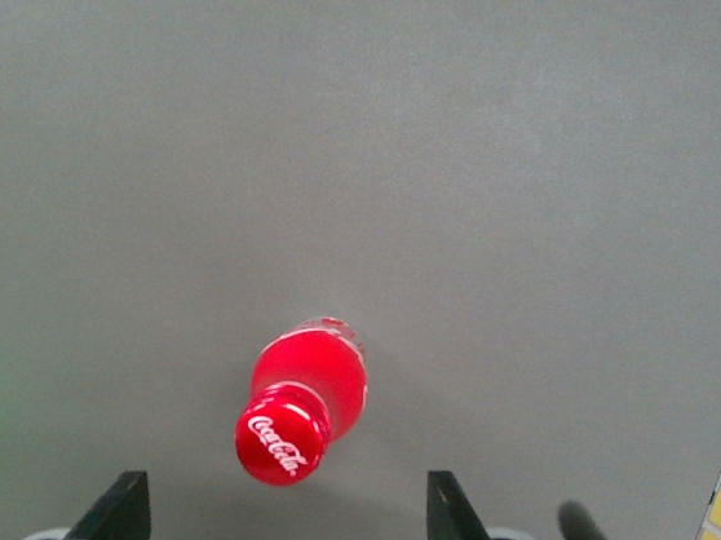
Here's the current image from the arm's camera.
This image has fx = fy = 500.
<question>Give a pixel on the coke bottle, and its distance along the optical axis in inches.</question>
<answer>column 297, row 414, 5.1in</answer>
